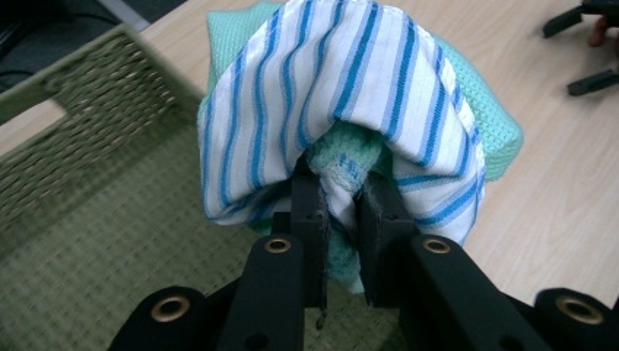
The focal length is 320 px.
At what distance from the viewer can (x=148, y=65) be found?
0.301 meters

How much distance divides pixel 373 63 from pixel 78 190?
360mm

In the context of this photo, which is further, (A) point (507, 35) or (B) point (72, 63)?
(A) point (507, 35)

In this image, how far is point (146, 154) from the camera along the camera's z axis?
1.126ft

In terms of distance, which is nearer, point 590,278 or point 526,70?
point 590,278

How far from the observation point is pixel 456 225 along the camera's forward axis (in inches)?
3.65

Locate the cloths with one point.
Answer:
(343, 125)

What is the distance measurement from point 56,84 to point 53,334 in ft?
0.707

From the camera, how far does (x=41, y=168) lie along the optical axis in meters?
0.301

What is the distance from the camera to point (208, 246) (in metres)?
0.305

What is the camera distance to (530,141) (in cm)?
35.5

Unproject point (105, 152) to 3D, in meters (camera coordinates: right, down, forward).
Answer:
(-0.220, -0.025, 0.339)

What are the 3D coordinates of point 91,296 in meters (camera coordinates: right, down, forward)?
(-0.200, 0.110, 0.288)

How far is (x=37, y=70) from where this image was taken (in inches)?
49.04

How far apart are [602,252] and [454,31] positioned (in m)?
0.305

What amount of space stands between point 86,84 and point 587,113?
1.742 ft

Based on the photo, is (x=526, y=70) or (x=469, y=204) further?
(x=526, y=70)

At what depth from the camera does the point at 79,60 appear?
0.852ft
